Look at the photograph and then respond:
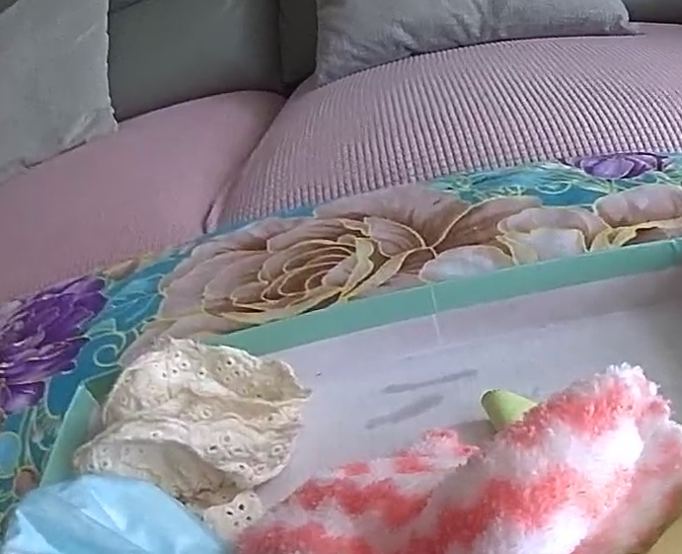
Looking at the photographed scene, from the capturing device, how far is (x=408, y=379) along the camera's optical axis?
0.237 meters

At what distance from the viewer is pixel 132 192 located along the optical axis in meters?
0.603

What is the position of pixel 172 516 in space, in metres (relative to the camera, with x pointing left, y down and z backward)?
(0.053, 0.068, -0.168)

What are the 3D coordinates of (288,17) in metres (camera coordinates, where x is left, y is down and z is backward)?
(0.106, -0.433, -0.948)

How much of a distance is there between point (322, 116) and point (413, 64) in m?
0.155

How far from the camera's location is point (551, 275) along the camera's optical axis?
9.10 inches

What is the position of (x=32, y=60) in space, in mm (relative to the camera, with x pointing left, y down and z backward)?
(521, -379, -870)

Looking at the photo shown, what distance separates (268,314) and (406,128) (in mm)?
263

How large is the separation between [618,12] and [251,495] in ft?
2.458

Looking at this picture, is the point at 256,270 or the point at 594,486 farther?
the point at 256,270

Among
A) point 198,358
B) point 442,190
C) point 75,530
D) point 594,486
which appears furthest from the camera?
point 442,190

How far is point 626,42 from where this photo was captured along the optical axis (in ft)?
2.111

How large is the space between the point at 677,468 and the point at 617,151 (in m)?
0.355

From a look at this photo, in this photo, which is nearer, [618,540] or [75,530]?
[618,540]

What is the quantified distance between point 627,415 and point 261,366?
0.157 m

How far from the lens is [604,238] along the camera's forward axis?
11.69 inches

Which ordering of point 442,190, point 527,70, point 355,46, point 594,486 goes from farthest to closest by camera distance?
point 355,46, point 527,70, point 442,190, point 594,486

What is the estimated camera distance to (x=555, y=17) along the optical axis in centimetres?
69.3

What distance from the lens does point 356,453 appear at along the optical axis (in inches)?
8.43

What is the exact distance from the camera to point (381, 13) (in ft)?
2.386

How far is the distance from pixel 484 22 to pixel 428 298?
0.590 meters

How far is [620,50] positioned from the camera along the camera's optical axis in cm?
60.8

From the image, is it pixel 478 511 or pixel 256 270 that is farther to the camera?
pixel 256 270
